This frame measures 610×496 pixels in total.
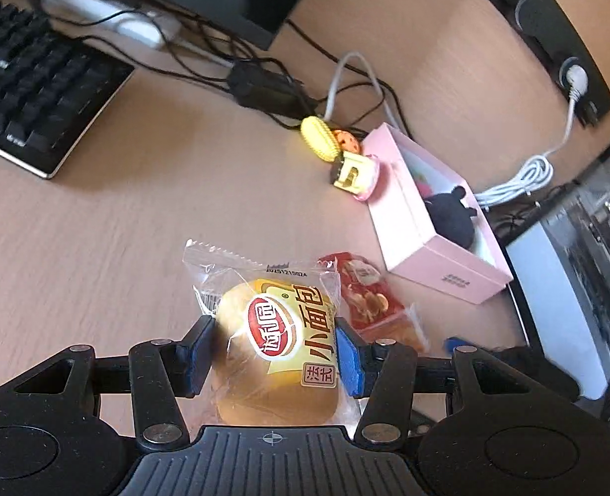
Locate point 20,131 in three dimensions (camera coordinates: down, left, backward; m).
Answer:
(-0.074, 0.181, -0.179)

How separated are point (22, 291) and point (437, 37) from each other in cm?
53.8

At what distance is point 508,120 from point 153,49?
53.7cm

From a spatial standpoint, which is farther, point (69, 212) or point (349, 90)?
point (349, 90)

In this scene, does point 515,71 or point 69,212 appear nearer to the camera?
point 69,212

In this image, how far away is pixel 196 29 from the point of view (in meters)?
0.416

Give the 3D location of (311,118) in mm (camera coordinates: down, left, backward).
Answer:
(-158, -9, -438)

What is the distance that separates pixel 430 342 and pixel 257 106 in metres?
0.327

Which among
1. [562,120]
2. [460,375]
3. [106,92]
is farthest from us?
[562,120]

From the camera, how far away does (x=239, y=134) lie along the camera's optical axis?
0.370 metres

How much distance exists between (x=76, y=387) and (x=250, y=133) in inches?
13.87

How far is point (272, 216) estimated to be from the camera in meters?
0.328

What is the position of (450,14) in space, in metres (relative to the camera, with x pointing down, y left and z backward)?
(-0.312, -0.205, -0.406)

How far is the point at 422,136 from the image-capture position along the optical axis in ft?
1.816

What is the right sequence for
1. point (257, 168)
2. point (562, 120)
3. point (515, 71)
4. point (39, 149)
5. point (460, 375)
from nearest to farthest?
point (460, 375), point (39, 149), point (257, 168), point (515, 71), point (562, 120)

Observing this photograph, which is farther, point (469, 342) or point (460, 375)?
point (469, 342)

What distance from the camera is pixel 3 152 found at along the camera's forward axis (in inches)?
6.92

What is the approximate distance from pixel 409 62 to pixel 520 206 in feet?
1.157

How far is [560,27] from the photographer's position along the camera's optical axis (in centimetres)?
37.9

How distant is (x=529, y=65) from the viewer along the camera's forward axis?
1.468 feet

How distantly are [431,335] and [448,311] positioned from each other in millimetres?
70

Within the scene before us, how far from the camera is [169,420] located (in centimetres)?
6.4

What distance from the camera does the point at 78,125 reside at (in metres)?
0.214
